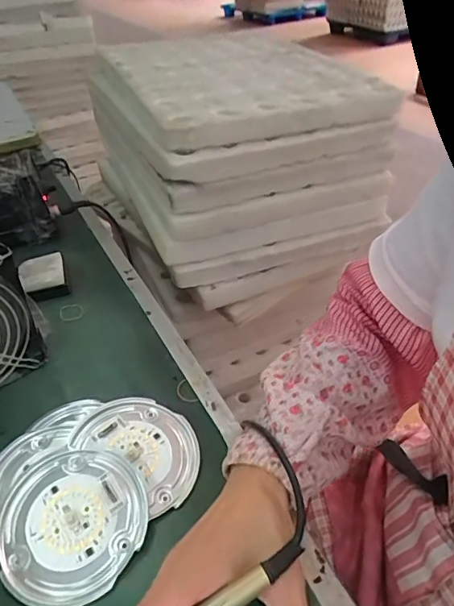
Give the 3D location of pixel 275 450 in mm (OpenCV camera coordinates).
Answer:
(33, 101, 325)

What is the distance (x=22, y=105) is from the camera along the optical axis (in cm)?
163.6

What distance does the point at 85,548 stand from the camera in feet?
1.094

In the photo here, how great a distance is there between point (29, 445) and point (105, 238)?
1.151 feet

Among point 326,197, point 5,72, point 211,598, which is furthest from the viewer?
point 5,72

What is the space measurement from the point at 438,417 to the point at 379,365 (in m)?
0.093

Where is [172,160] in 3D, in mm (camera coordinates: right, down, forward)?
(-69, -181, 605)

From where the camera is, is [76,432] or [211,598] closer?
[211,598]

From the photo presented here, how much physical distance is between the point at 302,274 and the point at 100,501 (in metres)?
0.522

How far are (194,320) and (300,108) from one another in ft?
1.279

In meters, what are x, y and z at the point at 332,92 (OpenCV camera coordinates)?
(0.158, -0.317, 0.714)

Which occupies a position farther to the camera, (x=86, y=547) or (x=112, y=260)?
(x=112, y=260)

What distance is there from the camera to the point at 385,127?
28.11 inches

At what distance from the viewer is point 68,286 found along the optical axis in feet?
1.917

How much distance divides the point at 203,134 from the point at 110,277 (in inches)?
8.86

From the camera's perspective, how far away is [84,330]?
53.6cm

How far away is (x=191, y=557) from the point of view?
26.5cm

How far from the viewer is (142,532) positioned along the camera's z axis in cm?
34.5

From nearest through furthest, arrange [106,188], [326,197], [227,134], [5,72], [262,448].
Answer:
1. [262,448]
2. [227,134]
3. [326,197]
4. [106,188]
5. [5,72]

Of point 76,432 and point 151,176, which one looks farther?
point 151,176

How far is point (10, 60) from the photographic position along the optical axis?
5.277 feet

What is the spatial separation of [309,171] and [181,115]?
20.0 centimetres

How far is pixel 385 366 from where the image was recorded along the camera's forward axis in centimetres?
39.2
